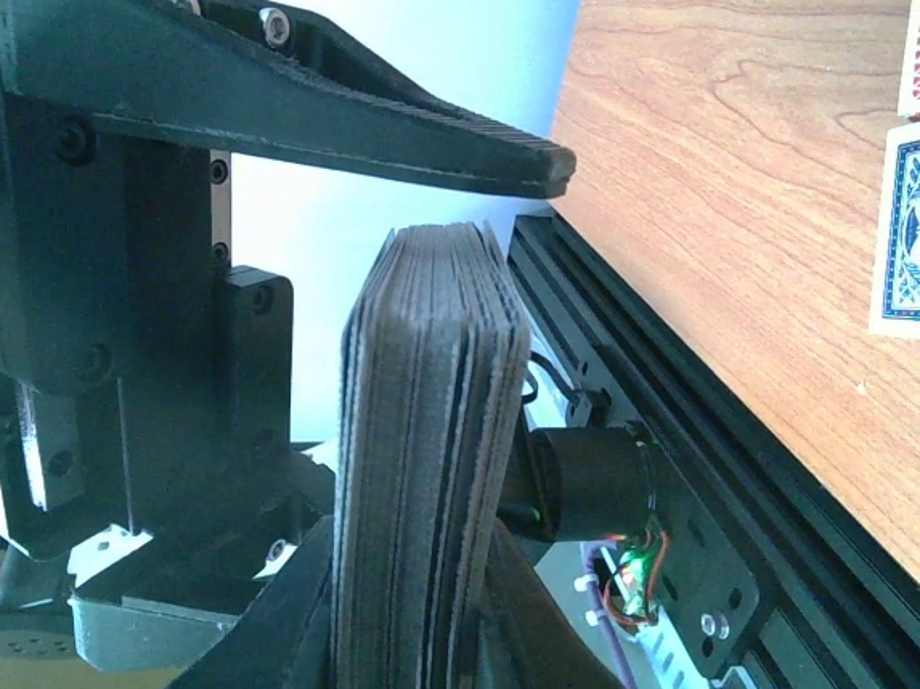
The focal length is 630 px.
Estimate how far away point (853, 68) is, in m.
0.229
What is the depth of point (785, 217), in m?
0.260
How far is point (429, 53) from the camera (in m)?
0.509
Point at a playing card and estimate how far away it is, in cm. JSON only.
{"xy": [896, 265], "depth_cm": 19.0}
